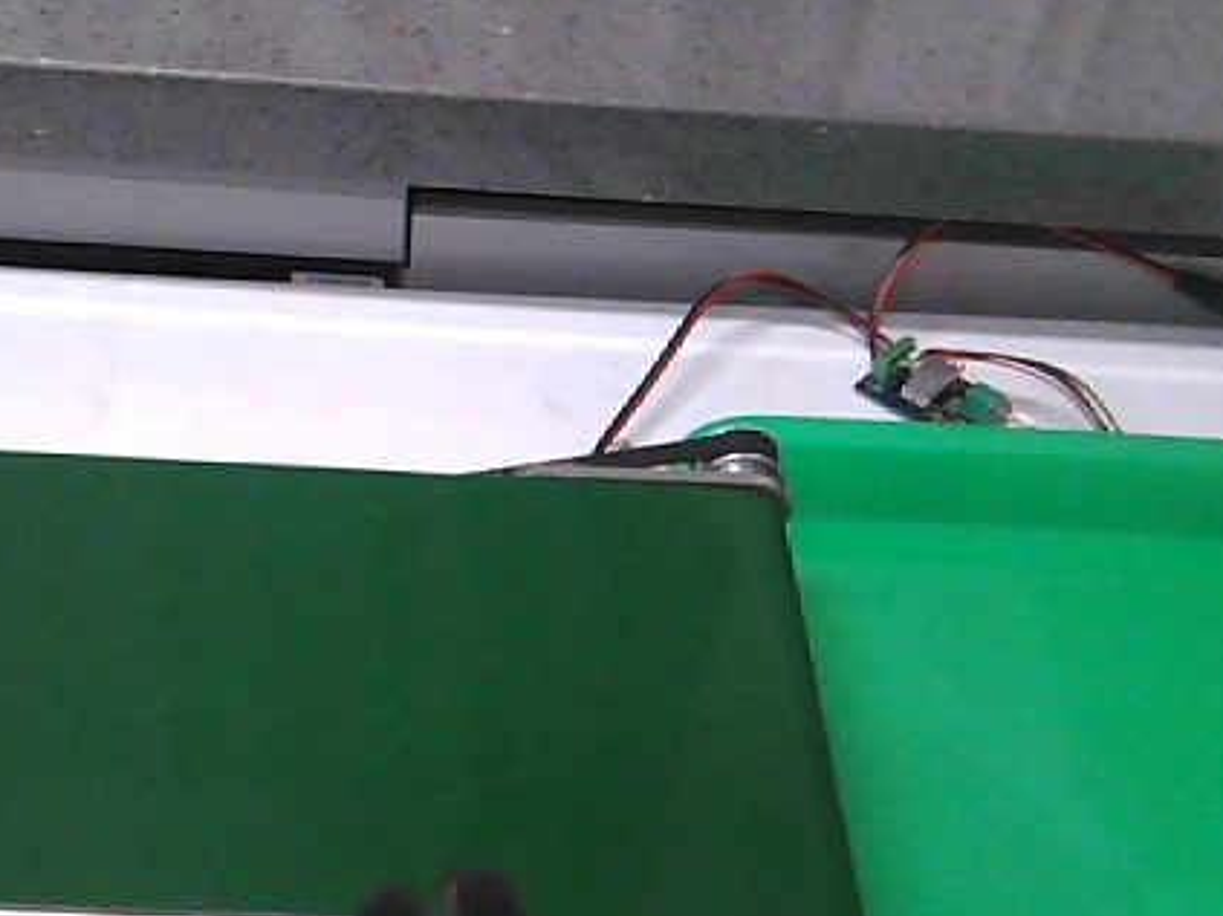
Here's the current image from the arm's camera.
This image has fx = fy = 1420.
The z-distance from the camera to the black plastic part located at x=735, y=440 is 0.427 m.
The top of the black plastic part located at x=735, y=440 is 0.067 m above the table.
